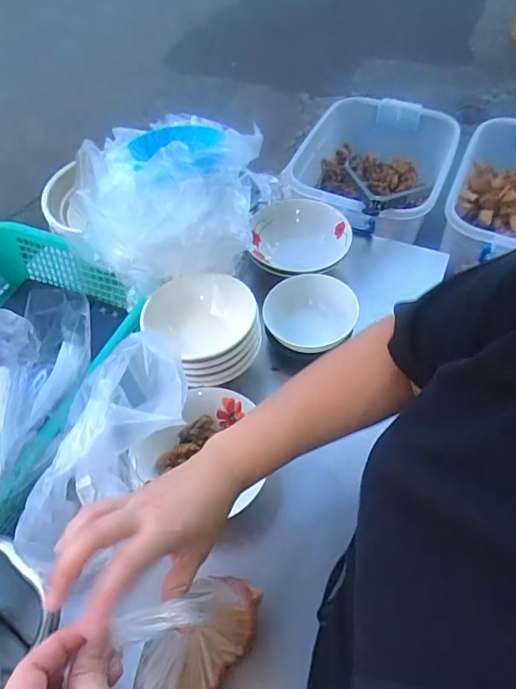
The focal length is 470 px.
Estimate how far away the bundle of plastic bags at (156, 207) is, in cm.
52.2
